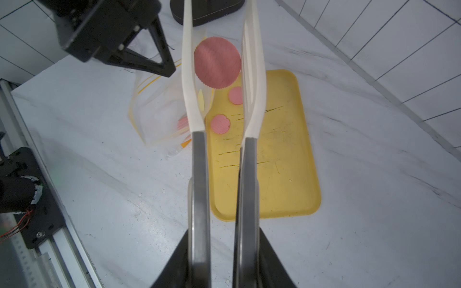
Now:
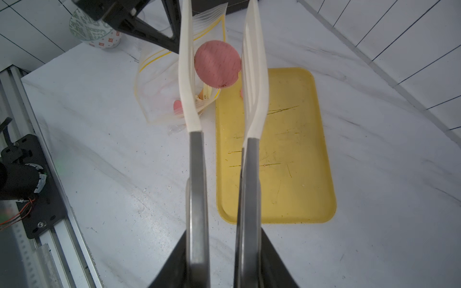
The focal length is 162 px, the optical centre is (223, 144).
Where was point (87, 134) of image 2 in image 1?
[80, 143]
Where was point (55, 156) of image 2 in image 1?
[50, 167]
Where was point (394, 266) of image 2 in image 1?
[375, 249]
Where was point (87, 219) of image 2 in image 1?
[85, 226]
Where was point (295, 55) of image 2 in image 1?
[279, 57]
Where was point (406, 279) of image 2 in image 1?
[386, 261]
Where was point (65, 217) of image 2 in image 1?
[64, 226]
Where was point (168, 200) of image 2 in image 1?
[164, 203]
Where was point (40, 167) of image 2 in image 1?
[36, 178]
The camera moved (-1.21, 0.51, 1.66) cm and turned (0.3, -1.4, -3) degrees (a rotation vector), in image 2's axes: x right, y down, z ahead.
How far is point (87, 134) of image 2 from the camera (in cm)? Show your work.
In image 1: (80, 143)
Lens distortion: small
With the camera's turn undone = (80, 143) rotated by (-0.3, 1.4, 3) degrees = (87, 137)
Shift in y = 137 - 134 = 3 px, too small to triangulate
Depth ≈ 35.6 cm
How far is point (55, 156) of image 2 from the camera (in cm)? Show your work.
In image 1: (50, 167)
Lens distortion: small
With the camera's turn undone = (50, 167) rotated by (-0.3, 1.4, 3) degrees = (57, 159)
Shift in y = 159 - 156 = 3 px, too small to triangulate
Depth ≈ 34.6 cm
